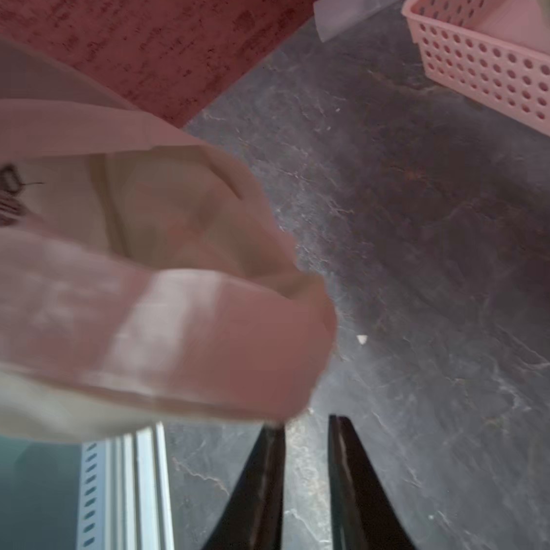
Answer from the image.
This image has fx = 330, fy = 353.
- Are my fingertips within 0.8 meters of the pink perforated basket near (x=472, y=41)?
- Yes.
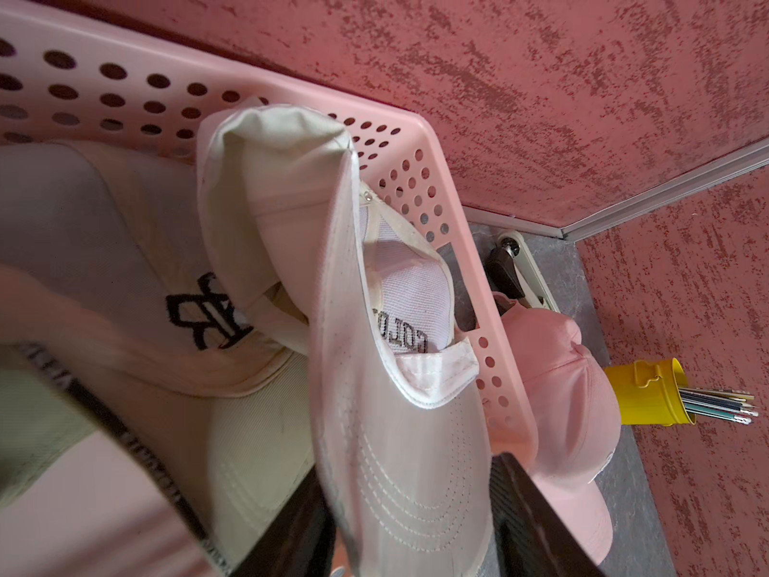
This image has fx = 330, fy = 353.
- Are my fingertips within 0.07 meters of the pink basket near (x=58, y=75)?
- No.
